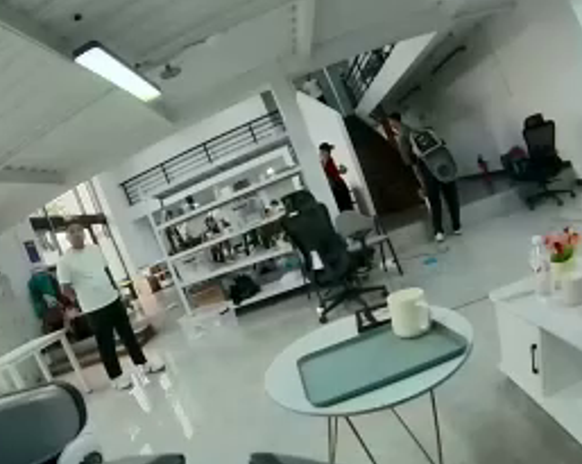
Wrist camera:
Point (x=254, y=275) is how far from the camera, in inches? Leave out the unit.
189.3
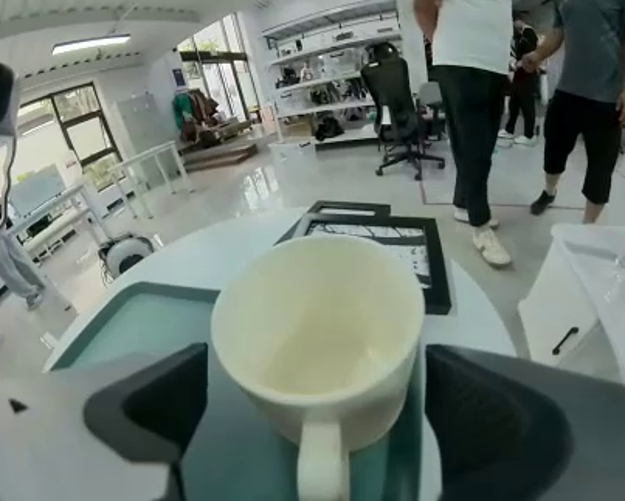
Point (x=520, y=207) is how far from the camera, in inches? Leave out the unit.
50.8
